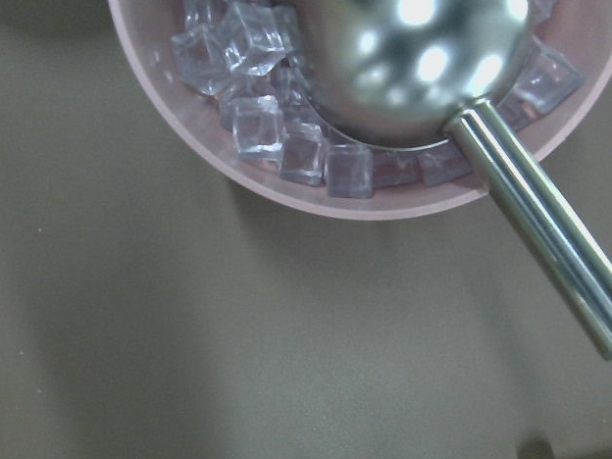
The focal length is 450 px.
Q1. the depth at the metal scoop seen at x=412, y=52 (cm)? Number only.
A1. 16.3

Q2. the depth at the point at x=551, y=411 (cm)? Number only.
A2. 28.1

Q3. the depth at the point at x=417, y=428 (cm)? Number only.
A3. 28.1

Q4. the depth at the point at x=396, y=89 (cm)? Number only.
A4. 16.7

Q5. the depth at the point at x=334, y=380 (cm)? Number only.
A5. 27.9

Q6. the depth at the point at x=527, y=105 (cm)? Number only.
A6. 19.3

